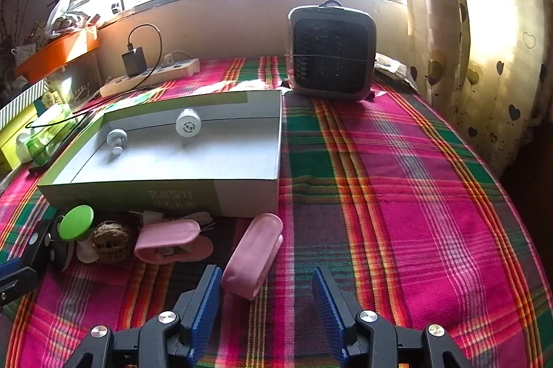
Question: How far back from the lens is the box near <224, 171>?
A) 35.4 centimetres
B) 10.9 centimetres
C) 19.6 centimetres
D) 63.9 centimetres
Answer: C

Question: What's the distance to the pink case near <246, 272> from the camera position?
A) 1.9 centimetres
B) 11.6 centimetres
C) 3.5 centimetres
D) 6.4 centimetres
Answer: B

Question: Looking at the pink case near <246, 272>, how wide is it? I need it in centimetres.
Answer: 2.0 centimetres

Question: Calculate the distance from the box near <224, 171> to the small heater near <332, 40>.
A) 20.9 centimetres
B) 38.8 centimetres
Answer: A

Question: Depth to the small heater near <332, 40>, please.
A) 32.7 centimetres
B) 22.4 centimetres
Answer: B

